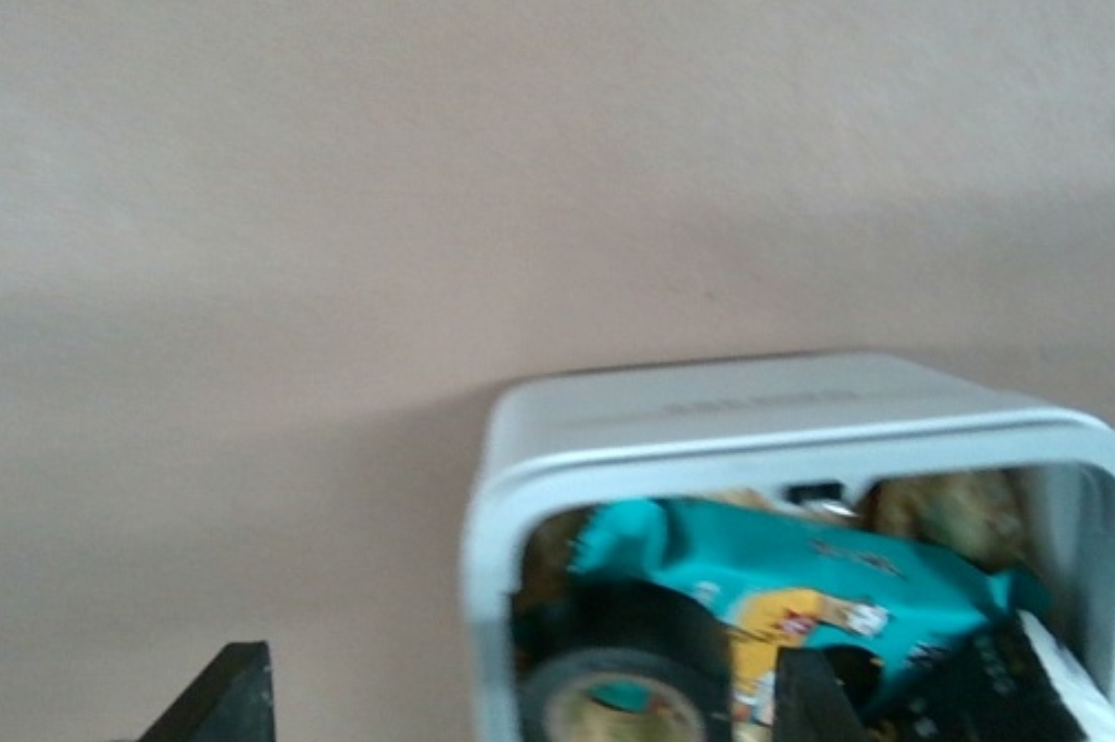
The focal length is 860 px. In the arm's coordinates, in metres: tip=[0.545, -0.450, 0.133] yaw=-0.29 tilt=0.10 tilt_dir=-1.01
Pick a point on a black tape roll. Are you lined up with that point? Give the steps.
Black tape roll: at (625, 694)
Going straight down, the gripper lands at: (522, 677)
Offset right in the picture ≈ 0.022 m
Offset up in the picture ≈ -0.007 m
Picture right, in the arm's axes = (cos(yaw), sin(yaw)) = (cos(-0.29), sin(-0.29)) = (0.958, -0.286)
Picture up, in the arm's axes = (-sin(yaw), cos(yaw)) = (0.286, 0.958)
Move = offset right * picture right + offset up * picture up = 0.022 * (0.958, -0.286) + (-0.007) * (0.286, 0.958) = (0.019, -0.013) m
New position = tip + move = (0.545, -0.450) + (0.019, -0.013) = (0.564, -0.463) m
Length of the move = sqrt(0.019^2 + (-0.013)^2) = 0.023 m
Lined up (within 0.02 m)? 0.023 >= 0.02, so no
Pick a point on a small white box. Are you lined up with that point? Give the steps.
Small white box: at (857, 422)
Going straight down, the gripper lands at: (522, 677)
Offset right in the picture ≈ 0.072 m
Offset up in the picture ≈ 0.049 m
Picture right, in the arm's axes = (cos(yaw), sin(yaw)) = (cos(-0.29), sin(-0.29)) = (0.958, -0.286)
Picture up, in the arm's axes = (-sin(yaw), cos(yaw)) = (0.286, 0.958)
Move = offset right * picture right + offset up * picture up = 0.072 * (0.958, -0.286) + 0.049 * (0.286, 0.958) = (0.083, 0.026) m
New position = tip + move = (0.545, -0.450) + (0.083, 0.026) = (0.628, -0.424) m
Length of the move = sqrt(0.083^2 + 0.026^2) = 0.087 m
Lined up (within 0.02 m)? 0.087 >= 0.02, so no
